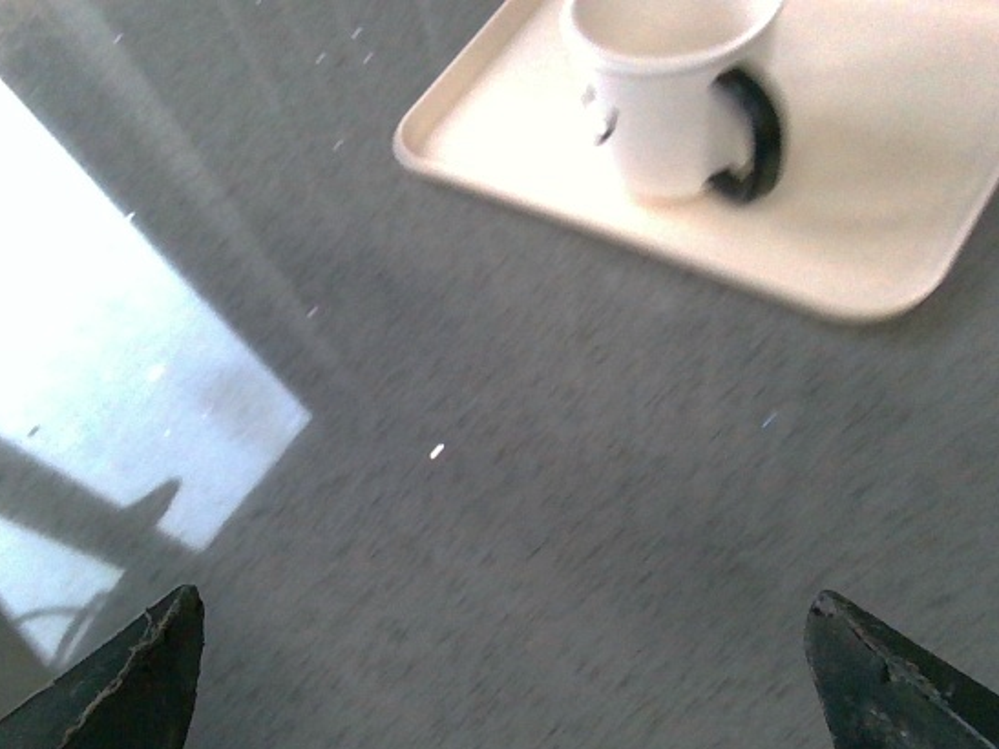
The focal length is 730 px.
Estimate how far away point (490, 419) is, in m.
0.346
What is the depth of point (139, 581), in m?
0.350
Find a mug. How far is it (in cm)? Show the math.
Position in the image: (687, 119)
Endpoints: (585, 101), (773, 101)
Span in the image = 773 − 585 = 188 px
Actual span ≈ 8.1 cm
Depth = focal length × actual span ÷ span in the image = 730 × 8.1 ÷ 188 = 31.5 cm
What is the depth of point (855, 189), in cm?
35.3
